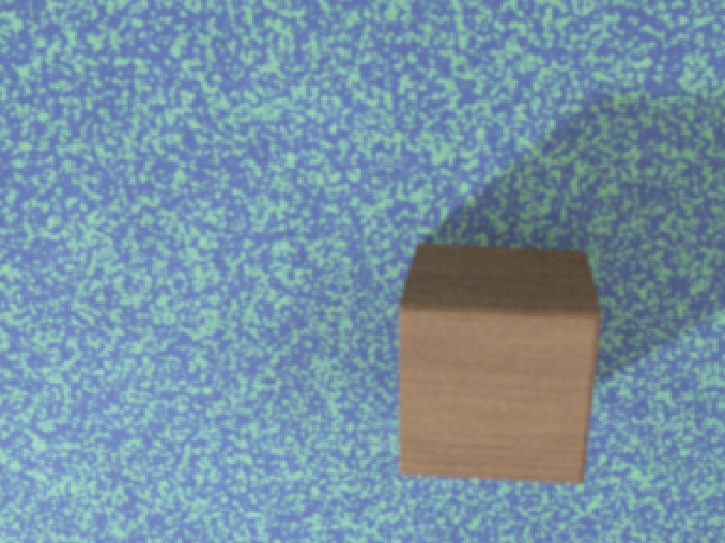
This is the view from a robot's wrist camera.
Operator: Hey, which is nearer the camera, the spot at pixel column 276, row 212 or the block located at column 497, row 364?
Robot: The block located at column 497, row 364
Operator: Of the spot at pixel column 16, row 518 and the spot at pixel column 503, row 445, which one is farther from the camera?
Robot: The spot at pixel column 16, row 518
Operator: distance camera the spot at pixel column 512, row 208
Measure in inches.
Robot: 7.6 inches
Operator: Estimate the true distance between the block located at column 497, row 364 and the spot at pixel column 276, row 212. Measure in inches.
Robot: 2.5 inches
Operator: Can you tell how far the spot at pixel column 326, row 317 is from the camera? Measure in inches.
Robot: 8.3 inches
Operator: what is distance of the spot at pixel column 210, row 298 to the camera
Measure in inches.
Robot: 8.4 inches
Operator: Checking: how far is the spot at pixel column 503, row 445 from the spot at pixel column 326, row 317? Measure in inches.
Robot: 2.2 inches
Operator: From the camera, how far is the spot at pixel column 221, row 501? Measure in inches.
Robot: 9.1 inches
